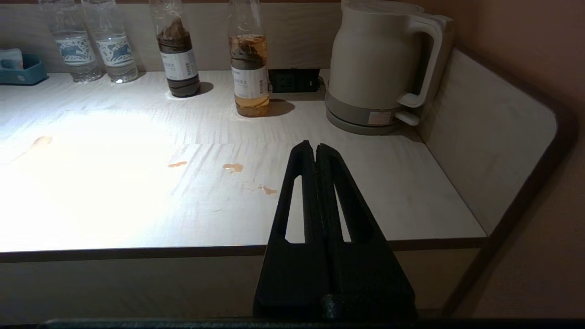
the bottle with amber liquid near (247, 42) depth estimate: 46 cm
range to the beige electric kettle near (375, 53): 42 cm
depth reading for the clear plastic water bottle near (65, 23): 60 cm
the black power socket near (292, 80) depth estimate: 61 cm
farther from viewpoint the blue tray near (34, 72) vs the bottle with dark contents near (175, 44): the blue tray
